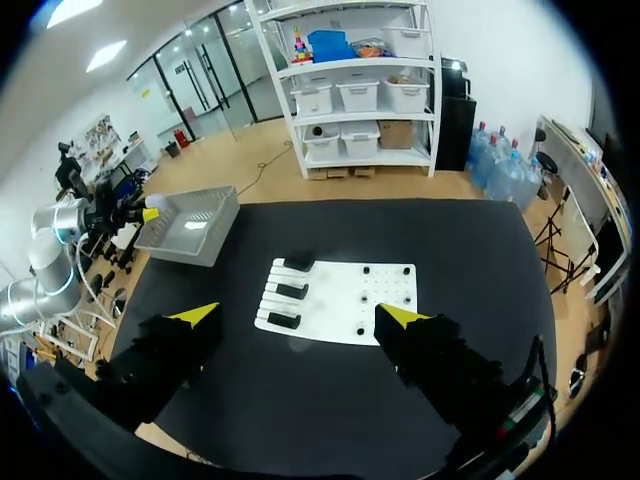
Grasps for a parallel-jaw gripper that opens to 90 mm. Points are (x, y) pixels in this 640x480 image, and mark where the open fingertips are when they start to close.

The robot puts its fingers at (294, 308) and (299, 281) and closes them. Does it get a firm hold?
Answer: Yes

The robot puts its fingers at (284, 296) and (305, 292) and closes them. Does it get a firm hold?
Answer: No

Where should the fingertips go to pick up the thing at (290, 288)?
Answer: [[292, 304], [296, 284]]

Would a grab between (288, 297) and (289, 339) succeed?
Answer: No

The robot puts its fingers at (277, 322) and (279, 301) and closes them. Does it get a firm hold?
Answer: No

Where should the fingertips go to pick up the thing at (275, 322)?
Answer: [[285, 334], [289, 312]]

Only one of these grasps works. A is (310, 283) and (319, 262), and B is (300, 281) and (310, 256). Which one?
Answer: B

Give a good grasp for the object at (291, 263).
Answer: [[280, 265], [322, 268]]

